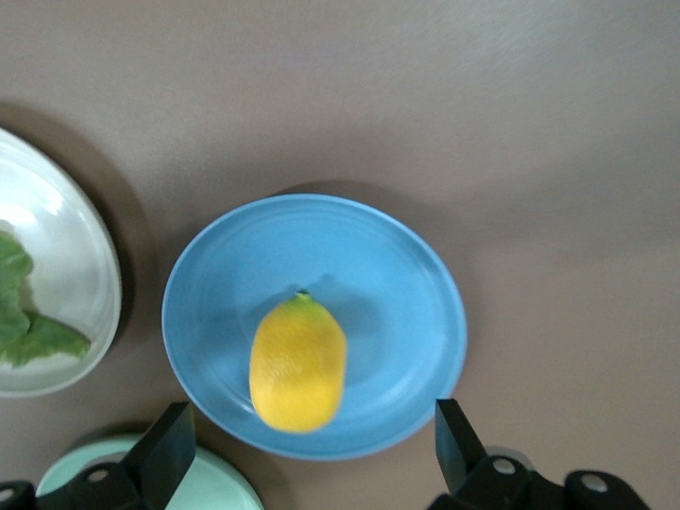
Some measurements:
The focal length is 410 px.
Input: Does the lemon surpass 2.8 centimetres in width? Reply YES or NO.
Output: YES
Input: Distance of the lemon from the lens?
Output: It's roughly 22.8 centimetres from the lens.
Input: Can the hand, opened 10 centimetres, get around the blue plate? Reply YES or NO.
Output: NO
